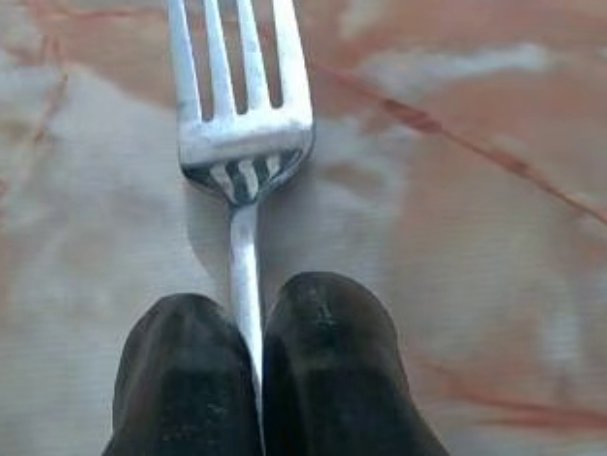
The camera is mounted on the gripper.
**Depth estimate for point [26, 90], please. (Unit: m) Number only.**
0.161

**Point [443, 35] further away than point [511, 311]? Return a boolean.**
true

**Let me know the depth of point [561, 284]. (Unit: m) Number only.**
0.134

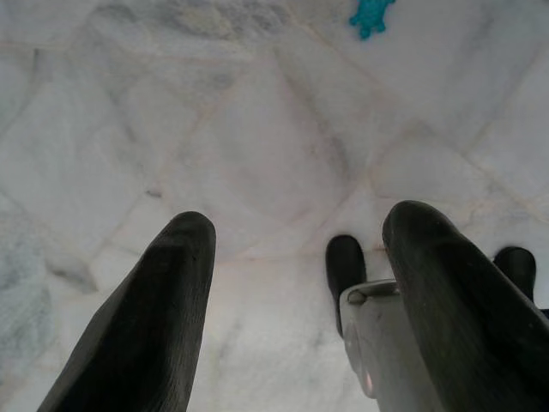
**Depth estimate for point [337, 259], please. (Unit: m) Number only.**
0.625

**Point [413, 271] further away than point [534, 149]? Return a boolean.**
false

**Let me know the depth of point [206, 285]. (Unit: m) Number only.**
0.089

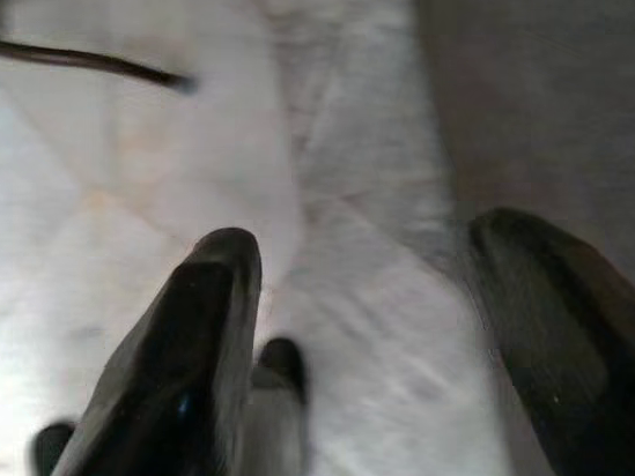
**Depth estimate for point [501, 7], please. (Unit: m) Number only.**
0.323

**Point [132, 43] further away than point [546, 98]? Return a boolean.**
true

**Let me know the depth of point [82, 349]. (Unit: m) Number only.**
0.640

